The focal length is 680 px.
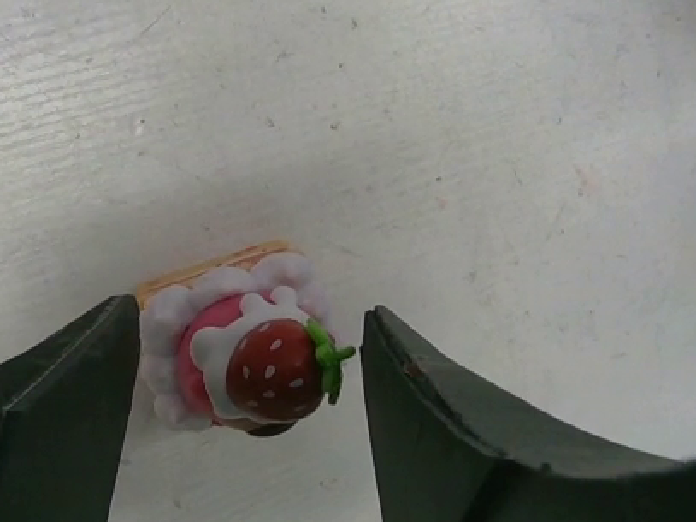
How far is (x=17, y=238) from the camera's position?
6.86 inches

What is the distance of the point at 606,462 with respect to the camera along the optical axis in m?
0.069

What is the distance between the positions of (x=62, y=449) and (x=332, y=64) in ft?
0.464

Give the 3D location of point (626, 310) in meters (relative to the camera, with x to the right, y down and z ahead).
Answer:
(0.098, 0.017, 0.250)

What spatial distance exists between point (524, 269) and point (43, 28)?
166mm

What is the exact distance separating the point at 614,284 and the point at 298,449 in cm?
12.5

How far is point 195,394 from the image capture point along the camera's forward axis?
5.98 inches

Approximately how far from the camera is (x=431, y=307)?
222 millimetres

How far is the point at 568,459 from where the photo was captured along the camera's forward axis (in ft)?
0.231

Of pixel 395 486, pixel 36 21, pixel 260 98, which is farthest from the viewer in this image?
pixel 260 98

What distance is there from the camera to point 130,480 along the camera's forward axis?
19.3 cm

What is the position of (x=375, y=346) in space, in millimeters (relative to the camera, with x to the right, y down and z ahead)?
(5, 17, 134)

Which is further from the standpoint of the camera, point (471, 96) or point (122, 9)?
point (471, 96)

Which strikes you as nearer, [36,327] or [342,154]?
[36,327]

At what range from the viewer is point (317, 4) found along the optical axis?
0.647 feet

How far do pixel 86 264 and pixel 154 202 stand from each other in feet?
0.085

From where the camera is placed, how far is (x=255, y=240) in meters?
0.198

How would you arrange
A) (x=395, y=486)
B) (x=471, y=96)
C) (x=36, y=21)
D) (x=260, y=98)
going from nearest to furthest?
1. (x=395, y=486)
2. (x=36, y=21)
3. (x=260, y=98)
4. (x=471, y=96)

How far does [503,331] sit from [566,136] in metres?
0.069

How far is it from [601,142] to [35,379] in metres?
0.203

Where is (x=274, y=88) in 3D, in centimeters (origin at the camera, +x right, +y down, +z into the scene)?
(-2.2, -5.1, 19.5)

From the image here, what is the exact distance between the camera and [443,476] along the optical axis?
0.083m
